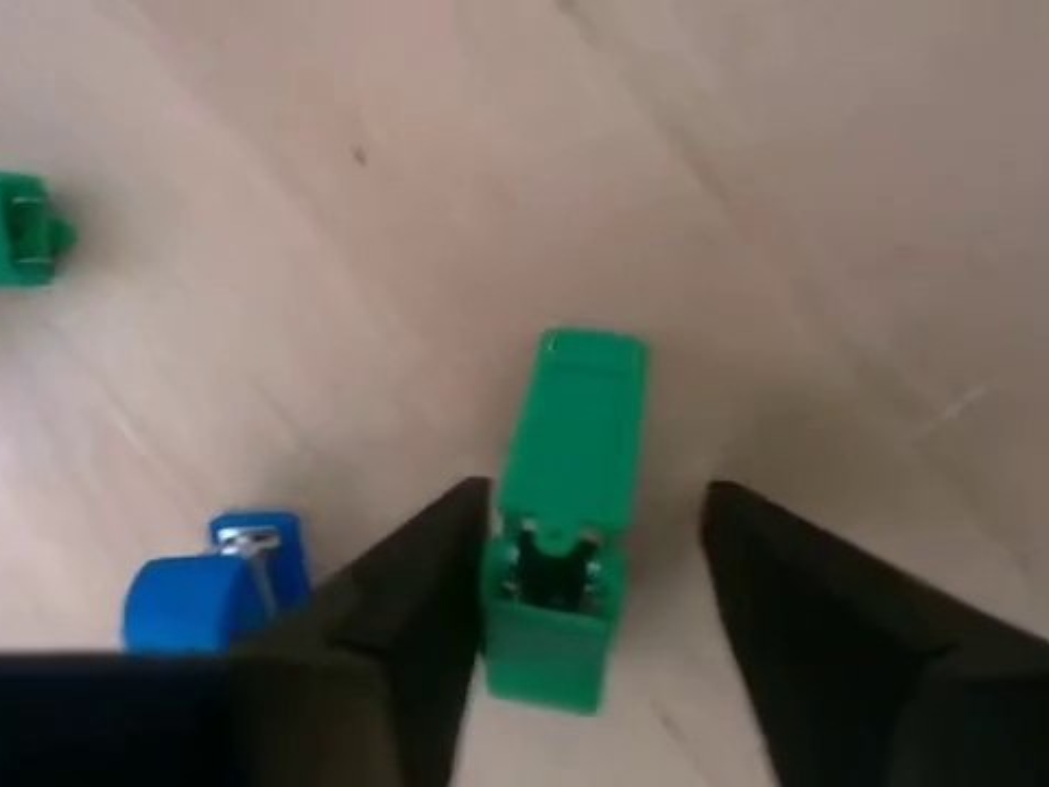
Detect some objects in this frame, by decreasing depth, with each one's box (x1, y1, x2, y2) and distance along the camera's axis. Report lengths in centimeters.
blue plastic part: [122, 512, 310, 654]; 9.9 cm
green plastic block: [481, 328, 647, 713]; 8.9 cm

